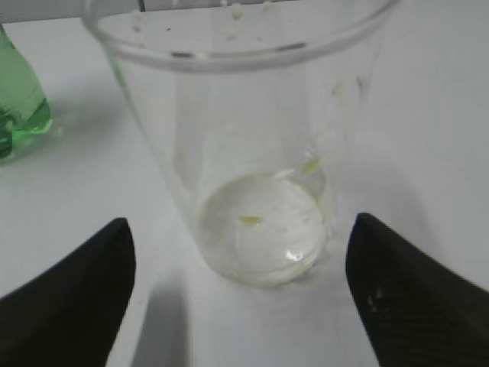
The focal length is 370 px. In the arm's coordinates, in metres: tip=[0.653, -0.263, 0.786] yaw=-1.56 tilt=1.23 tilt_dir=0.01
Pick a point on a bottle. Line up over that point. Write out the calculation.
Bottle: pixel (24, 107)
Where the gripper would land: (243, 278)
Offset right in the picture ≈ -0.106 m
Offset up in the picture ≈ 0.090 m
Picture right, in the arm's axes = (cos(yaw), sin(yaw)) = (cos(-1.56), sin(-1.56)) = (0.011, -1.000)
Picture up, in the arm's axes = (-sin(yaw), cos(yaw)) = (1.000, 0.011)
Move = offset right × picture right + offset up × picture up = -0.106 × (0.011, -1.000) + 0.090 × (1.000, 0.011) = (0.089, 0.107) m
Goal = tip + move = (0.653, -0.263) + (0.089, 0.107) = (0.742, -0.156) m
Length of the move = √(0.089² + 0.107²) = 0.139 m
Lined up before the move (within 0.02 m)? 0.139 ≥ 0.02, so no
